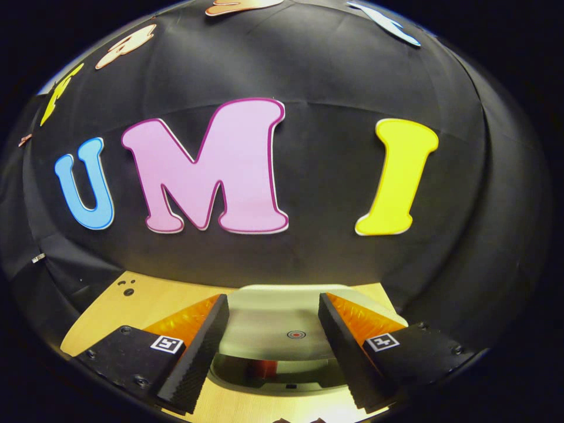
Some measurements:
sensor-to-point at (355, 239) distance ... 402 millimetres
camera depth of the point at (307, 177) ... 327 millimetres
the point at (217, 339) camera depth ... 92 millimetres
